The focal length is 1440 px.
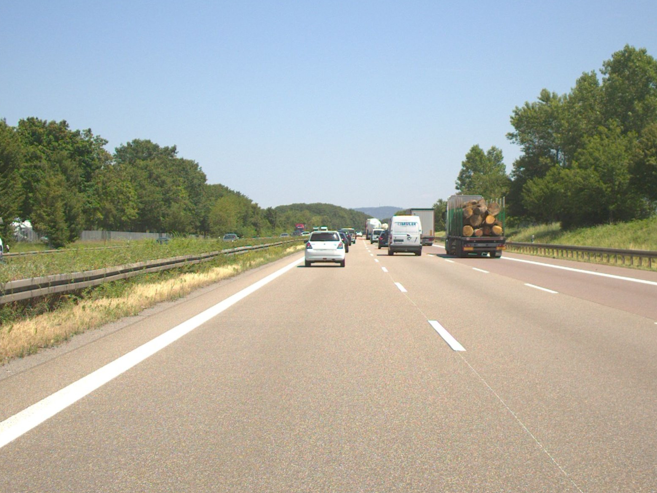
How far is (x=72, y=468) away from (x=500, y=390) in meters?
5.51

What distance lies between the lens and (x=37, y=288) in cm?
2252

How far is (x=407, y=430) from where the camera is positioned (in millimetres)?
10969

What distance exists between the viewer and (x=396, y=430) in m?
11.0

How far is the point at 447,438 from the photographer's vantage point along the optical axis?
10513mm

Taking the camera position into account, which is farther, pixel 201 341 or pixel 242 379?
pixel 201 341

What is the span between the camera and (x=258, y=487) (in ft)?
28.1

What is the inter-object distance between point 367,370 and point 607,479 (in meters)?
6.87

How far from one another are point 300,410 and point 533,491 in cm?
386

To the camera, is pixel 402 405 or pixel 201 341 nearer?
pixel 402 405

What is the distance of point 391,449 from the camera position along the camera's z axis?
10.0 metres

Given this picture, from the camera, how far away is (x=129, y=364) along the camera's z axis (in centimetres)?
1627

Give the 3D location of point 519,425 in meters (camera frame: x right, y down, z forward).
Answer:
(1.49, 1.38, 11.23)

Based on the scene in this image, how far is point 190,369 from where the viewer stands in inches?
618

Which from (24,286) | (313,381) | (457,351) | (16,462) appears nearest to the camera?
(16,462)

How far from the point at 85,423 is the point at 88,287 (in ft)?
50.5

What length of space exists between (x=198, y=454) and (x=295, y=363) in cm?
669

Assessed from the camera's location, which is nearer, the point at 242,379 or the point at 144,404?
the point at 144,404

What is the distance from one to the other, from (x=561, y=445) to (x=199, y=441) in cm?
258

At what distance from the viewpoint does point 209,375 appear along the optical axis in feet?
49.2

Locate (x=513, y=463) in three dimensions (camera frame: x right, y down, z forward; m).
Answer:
(1.21, 1.41, 9.45)

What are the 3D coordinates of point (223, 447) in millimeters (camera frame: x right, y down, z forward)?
(-731, 1386, 10015)

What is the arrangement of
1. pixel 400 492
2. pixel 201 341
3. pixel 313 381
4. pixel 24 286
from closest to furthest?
1. pixel 400 492
2. pixel 313 381
3. pixel 201 341
4. pixel 24 286
